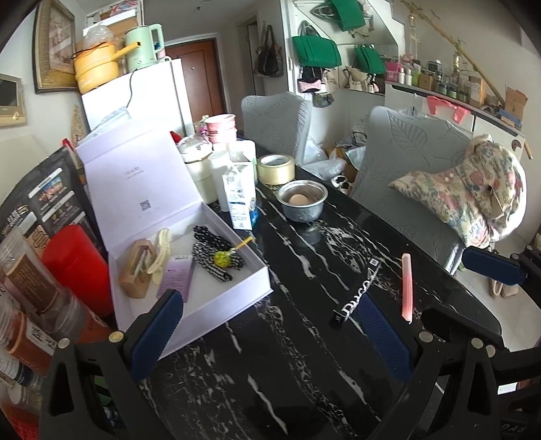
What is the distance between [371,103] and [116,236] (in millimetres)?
2301

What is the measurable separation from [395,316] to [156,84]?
3.649 ft

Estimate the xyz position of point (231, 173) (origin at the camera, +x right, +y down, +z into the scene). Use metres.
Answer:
(-0.067, -0.081, 0.360)

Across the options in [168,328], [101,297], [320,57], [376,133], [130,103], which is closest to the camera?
[168,328]

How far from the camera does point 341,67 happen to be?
1.812 metres

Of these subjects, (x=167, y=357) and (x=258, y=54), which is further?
(x=258, y=54)

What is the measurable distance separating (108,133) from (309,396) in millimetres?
580

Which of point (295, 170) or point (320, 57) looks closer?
point (295, 170)

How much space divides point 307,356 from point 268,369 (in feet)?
0.166

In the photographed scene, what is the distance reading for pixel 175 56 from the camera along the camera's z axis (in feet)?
8.526

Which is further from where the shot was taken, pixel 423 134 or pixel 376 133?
pixel 376 133

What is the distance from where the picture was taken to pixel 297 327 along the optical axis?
25.8 cm

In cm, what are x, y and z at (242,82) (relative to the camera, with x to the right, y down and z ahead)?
(-41.5, -208.9, 276.1)

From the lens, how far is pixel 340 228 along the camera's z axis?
0.403 m

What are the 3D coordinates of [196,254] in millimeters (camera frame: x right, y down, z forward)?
(-124, 57, 345)

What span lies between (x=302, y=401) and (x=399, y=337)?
0.199 meters

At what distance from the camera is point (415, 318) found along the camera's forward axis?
0.236 meters

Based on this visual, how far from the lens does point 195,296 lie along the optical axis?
0.304 m

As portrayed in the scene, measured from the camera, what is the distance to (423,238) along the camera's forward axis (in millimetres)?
450

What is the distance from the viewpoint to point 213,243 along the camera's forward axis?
0.365 m

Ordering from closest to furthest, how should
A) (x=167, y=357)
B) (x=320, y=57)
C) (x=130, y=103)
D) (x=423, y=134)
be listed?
1. (x=167, y=357)
2. (x=423, y=134)
3. (x=130, y=103)
4. (x=320, y=57)

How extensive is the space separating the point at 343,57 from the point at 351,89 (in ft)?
1.319

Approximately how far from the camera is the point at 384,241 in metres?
0.365
